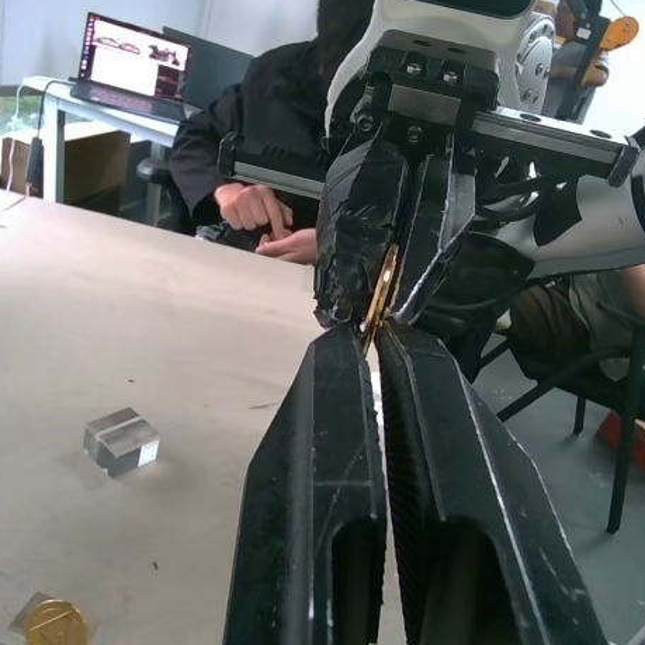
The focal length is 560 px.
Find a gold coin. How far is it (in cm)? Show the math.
Pixel: (55, 623)
Edges: (25, 622), (85, 622)
Size in pixels = 85 - 25 = 60 px
Actual size: about 2.0 cm
Depth = focal length * actual size / size in pixels = 560 * 2.0 / 60 = 18.7 cm
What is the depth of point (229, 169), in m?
0.21
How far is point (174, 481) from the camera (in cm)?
29.2
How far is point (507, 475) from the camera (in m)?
0.06
